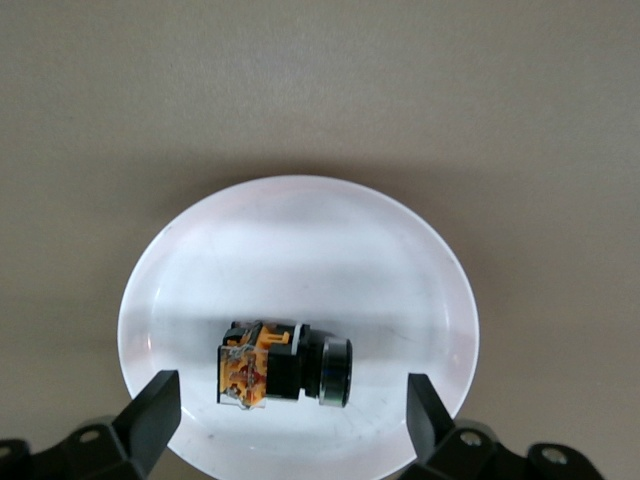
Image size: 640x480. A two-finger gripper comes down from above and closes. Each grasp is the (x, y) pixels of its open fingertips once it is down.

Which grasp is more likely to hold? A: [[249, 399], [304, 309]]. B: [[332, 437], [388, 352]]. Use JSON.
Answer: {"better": "A", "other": "slips"}

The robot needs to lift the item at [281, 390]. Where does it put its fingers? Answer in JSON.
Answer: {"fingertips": [[210, 353], [362, 360]]}

